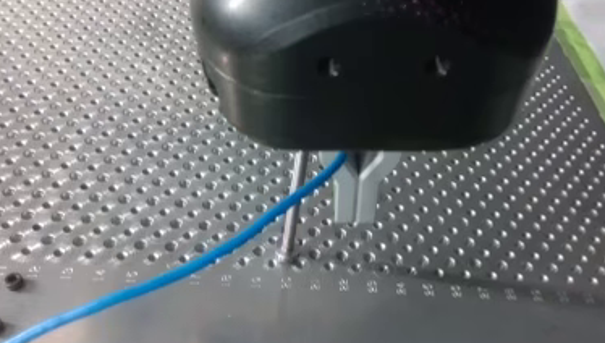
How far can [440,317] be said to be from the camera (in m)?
0.32

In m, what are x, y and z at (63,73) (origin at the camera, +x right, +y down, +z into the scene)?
(-0.220, -0.090, 0.466)

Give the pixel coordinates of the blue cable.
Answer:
(212,253)

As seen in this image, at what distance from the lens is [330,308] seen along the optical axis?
319 millimetres

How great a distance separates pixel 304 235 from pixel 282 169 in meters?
0.07

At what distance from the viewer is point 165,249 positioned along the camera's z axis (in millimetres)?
338

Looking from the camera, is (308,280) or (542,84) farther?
(542,84)

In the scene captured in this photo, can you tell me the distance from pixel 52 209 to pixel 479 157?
353 millimetres

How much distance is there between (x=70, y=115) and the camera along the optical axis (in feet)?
1.39

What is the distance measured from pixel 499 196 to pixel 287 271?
0.20m

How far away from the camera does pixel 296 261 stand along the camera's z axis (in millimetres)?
343

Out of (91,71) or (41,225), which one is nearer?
(41,225)

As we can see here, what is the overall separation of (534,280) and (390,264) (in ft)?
0.35

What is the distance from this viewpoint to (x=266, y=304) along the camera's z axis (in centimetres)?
31.6

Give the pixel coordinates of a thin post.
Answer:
(293,214)

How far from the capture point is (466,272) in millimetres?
352

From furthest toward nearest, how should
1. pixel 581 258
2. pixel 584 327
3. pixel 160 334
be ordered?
1. pixel 581 258
2. pixel 584 327
3. pixel 160 334

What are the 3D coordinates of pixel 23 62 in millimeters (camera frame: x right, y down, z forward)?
(-258, -101, 469)

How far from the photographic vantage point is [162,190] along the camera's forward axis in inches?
14.80
